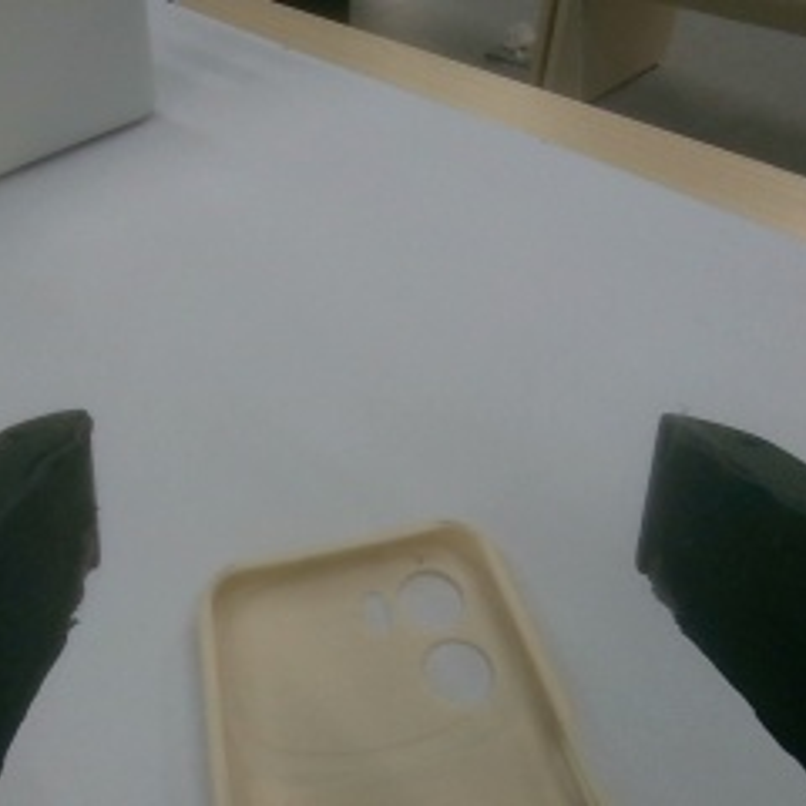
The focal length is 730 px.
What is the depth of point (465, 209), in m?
0.334
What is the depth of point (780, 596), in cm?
7.3
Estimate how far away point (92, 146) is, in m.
0.388
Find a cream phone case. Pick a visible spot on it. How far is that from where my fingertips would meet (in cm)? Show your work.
Where the fingertips would meet: at (358, 445), depth: about 11.2 cm
Cream phone case: at (381, 690), depth: about 18.1 cm
Ahead = object depth - fingertip depth = 18.1 - 11.2 = 6.9 cm
Right of the fingertips: about 1.1 cm
Down from the fingertips: about 6.5 cm
Total distance = sqrt(ahead^2 + right^2 + down^2) = sqrt(6.9^2 + 1.1^2 + 6.5^2) = 9.5 cm
